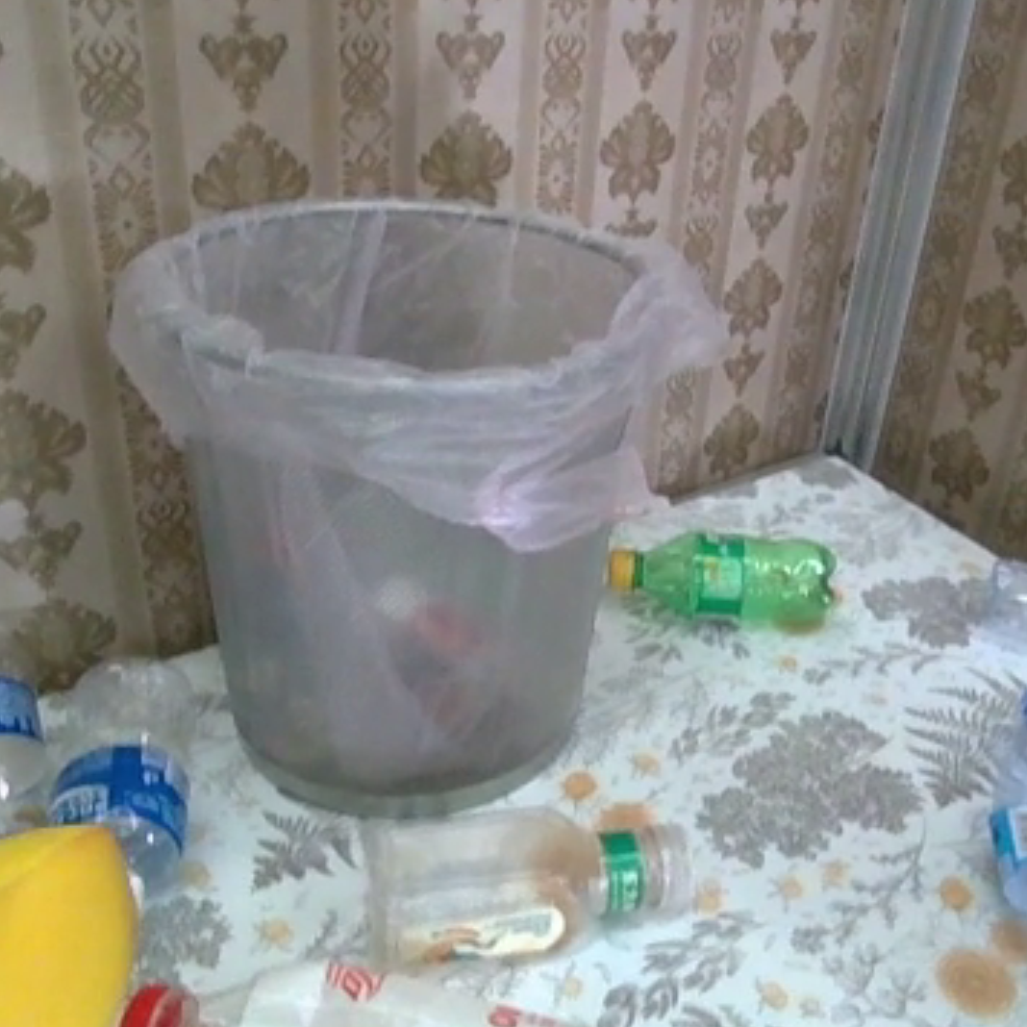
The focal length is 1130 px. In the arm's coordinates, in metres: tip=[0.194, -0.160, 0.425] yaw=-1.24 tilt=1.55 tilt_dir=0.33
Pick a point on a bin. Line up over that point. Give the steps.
Bin: at (402, 503)
Where the gripper would land: below the image
Offset right in the image ~ -0.105 m
Offset up in the image ~ 0.372 m
Image right, in the arm's axes = (cos(yaw), sin(yaw)) = (cos(-1.24), sin(-1.24)) = (0.325, -0.946)
Image up, in the arm's axes = (-sin(yaw), cos(yaw)) = (0.946, 0.325)
Move = offset right * image right + offset up * image up = -0.105 * (0.325, -0.946) + 0.372 * (0.946, 0.325) = (0.318, 0.220) m
Target = tip + move = (0.194, -0.160) + (0.318, 0.220) = (0.512, 0.060) m
Distance to move = sqrt(0.318**2 + 0.220**2) = 0.387 m
Lined up to begin with (within 0.02 m)? 0.387 >= 0.02, so no
